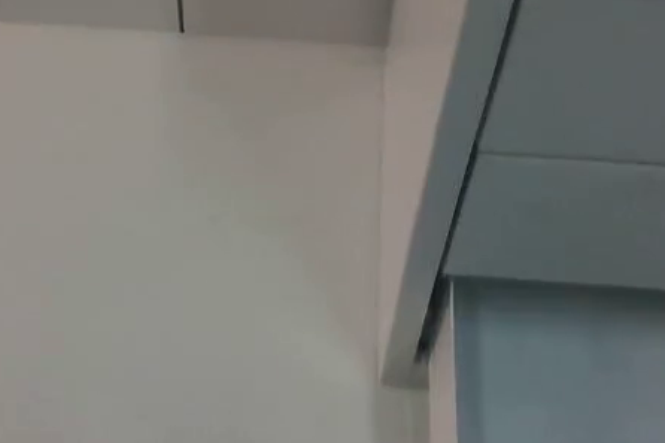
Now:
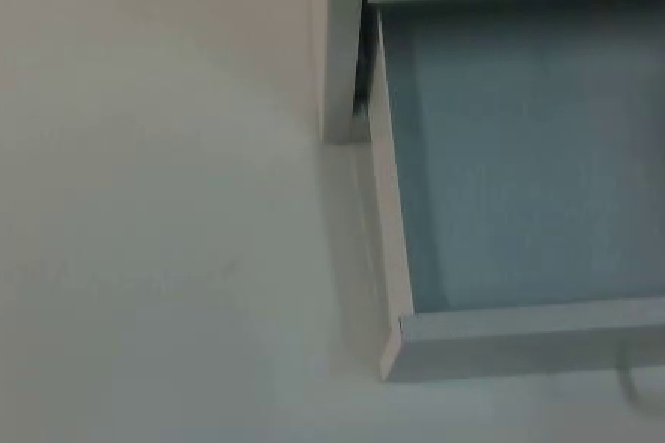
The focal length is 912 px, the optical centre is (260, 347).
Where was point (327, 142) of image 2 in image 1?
[385, 383]
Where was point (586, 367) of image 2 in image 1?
out of view
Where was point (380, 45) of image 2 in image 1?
[450, 310]
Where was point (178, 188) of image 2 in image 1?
[234, 408]
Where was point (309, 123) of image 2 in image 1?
[369, 362]
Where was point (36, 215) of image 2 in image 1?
[93, 416]
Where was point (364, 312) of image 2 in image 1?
out of view
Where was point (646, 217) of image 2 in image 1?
out of view
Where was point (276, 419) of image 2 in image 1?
out of view
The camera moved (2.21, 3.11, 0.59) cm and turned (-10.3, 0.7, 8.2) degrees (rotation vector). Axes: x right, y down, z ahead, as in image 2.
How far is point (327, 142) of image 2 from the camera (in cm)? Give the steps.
Same point in image 1: (385, 383)
Lens distortion: small
With the camera's turn undone = (385, 383) rotated by (10.3, -0.7, -8.2) degrees = (367, 201)
Shift in y = 201 - 142 = 59 px
Pixels from centre = 201 - 347 = -146 px
Depth = (focal length · move down - pixels from centre · move ahead) / shift = (912 · 3.11 - (-146) · 0.59) / 59 = (2836.32 - (-86.14)) / 59 = 2922.46 / 59 = 49.5 cm
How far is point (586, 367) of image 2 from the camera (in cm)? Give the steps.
Same point in image 1: out of view, so can't triangulate
Depth by eye ≈ 43.5 cm
